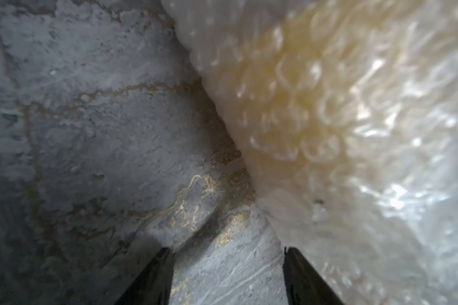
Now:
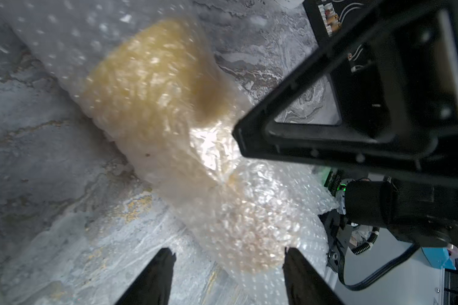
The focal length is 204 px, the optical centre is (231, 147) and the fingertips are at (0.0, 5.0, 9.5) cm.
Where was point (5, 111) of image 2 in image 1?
[77, 56]
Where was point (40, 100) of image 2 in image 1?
[128, 46]
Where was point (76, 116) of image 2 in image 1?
[175, 82]
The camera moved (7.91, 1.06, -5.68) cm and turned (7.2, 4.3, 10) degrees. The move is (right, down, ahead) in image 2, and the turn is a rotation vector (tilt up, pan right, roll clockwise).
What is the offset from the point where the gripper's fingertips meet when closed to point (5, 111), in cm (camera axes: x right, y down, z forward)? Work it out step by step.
In image 1: (77, 56)
Lens distortion: small
With the camera's turn undone = (77, 56) rotated by (-7.2, -4.3, -10) degrees = (47, 110)
Disparity in x = 47 - 5 = 42 px
Pixels from centre = 47 - 231 = -184 px
Depth = (focal length * move right - pixels from centre * move ahead) / disparity = (204 * 7.91 - (-184) * (-5.68)) / 42 = (1613.64 - 1045.12) / 42 = 568.52 / 42 = 13.5 cm
Right of the camera ≈ -15.0 cm
Down from the camera ≈ -2.2 cm
Offset = (right, down, depth) - fingertips = (-15.0, -2.2, 13.5) - (0.0, 5.0, 9.5) = (-15.0, -7.2, 4.0) cm
Between the fingers? no
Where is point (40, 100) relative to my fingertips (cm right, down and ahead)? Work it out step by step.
In image 1: (128, 46)
Lens distortion: small
With the camera's turn undone = (128, 46) rotated by (-7.2, -4.3, -10) degrees = (100, 93)
Disparity in x = 100 - 40 = 60 px
Pixels from centre = 100 - 231 = -131 px
Depth = (focal length * move right - pixels from centre * move ahead) / disparity = (204 * 7.91 - (-131) * (-5.68)) / 60 = (1613.64 - 744.08) / 60 = 869.56 / 60 = 14.5 cm
Right of the camera ≈ -13.6 cm
Down from the camera ≈ -3.1 cm
Offset = (right, down, depth) - fingertips = (-13.6, -3.1, 14.5) - (0.0, 5.0, 9.5) = (-13.6, -8.1, 5.0) cm
Between the fingers? no
